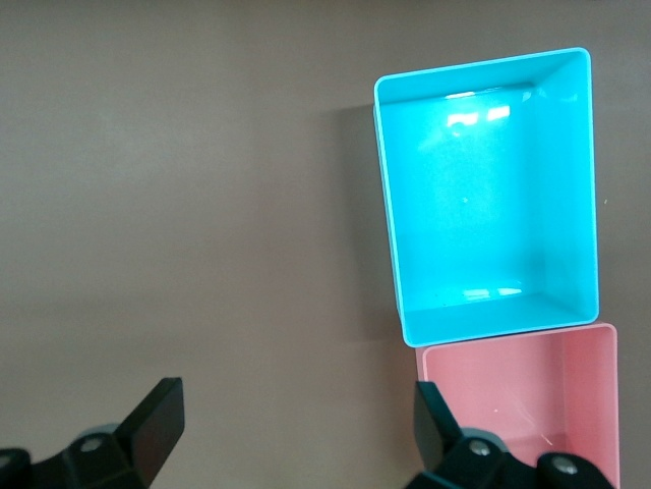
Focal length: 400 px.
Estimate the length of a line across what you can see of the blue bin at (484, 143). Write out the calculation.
Actual size ≈ 32.0 cm
Edge pixels: (479, 62), (511, 332)
Size in pixels = √((511 - 479)² + (332 - 62)²) = 272 px
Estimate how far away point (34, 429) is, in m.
0.615
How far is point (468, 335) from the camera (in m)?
0.488
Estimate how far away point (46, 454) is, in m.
0.619
